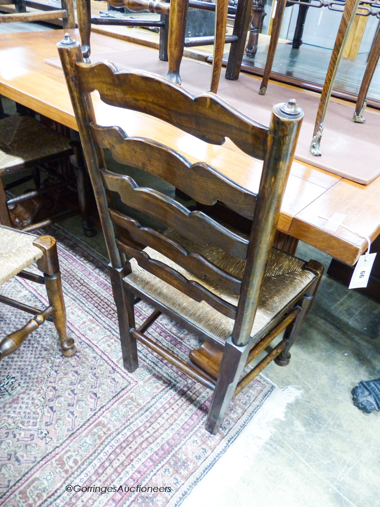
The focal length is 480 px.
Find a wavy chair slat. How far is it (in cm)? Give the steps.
Pixel: (175, 105)
Edge pixels: (76, 65), (264, 140)
Apparent size = sqrt((264 - 76)**2 + (140 - 65)**2) = 202 px
True size ~ 34.6 cm
Depth = focal length * true size / apparent size = 480 * 34.6 / 202 = 82.2 cm
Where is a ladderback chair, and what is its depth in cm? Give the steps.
Pixel: (194, 240)
Edge pixels: (75, 42), (255, 376)
Apparent size = sqrt((255 - 75)**2 + (376 - 42)**2) = 379 px
True size ~ 80.1 cm
Depth = focal length * true size / apparent size = 480 * 80.1 / 379 = 101.4 cm
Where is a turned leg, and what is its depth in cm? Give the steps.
Pixel: (55, 290)
Edge pixels: (43, 236), (68, 356)
Apparent size = sqrt((68 - 43)**2 + (356 - 236)**2) = 123 px
True size ~ 35.9 cm
Depth = focal length * true size / apparent size = 480 * 35.9 / 123 = 140.1 cm
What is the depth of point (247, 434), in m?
1.401
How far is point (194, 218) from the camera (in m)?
0.934
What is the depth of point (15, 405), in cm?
142.6
